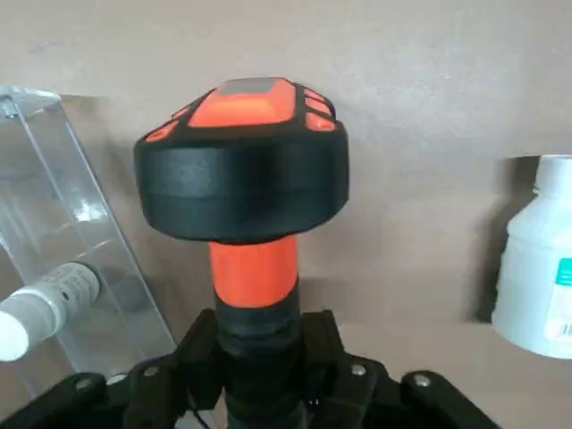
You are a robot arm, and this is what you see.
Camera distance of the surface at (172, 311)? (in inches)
Approximately 8.8 inches.
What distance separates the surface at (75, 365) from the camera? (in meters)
Roughly 0.235 meters from the viewpoint.
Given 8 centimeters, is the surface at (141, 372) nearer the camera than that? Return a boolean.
false
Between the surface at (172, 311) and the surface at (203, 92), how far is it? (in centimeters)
Around 13.6 centimeters, point to point.
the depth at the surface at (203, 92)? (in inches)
About 7.3 inches.
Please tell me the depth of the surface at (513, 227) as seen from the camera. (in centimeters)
About 18.1 centimeters.
